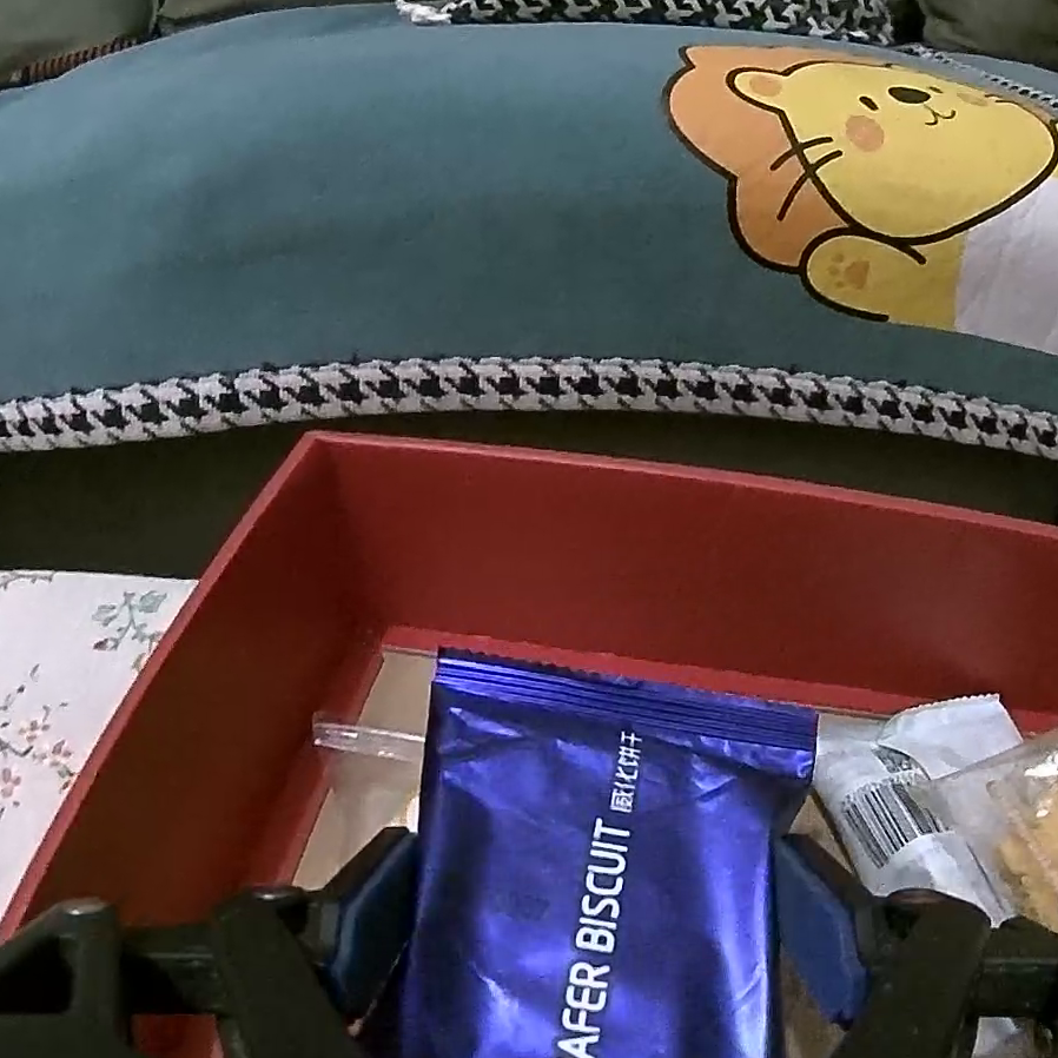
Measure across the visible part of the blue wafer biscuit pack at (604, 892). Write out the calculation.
True size ≈ 5.9 cm
Edges: (420, 873), (771, 911)
Apparent size = √((771 - 420)² + (911 - 873)²) = 353 px
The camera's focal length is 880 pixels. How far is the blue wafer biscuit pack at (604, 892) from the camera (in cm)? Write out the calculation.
Distance from the camera = focal length × true size / apparent size = 880 × 5.9 / 353 = 14.7 cm
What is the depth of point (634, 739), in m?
0.156
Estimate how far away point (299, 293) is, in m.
0.327
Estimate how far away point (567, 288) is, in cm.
33.8
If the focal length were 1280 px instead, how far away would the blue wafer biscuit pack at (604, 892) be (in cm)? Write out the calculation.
Distance from the camera = focal length × true size / apparent size = 1280 × 5.9 / 353 = 21.4 cm
